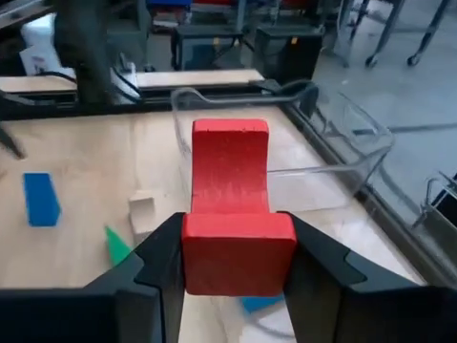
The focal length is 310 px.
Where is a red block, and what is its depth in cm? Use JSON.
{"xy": [238, 237], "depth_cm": 8.6}
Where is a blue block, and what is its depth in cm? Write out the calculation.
Position in the image: (40, 200)
Edges: (39, 173), (45, 226)
Span in the image = √((45 - 39)² + (226 - 173)²) = 53 px
Real span ≈ 6.3 cm
Distance = focal length × real span / span in the image = 310 × 6.3 / 53 = 36.8 cm
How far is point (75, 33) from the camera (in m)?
0.184
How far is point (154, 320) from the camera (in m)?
0.061
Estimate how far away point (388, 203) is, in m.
0.395
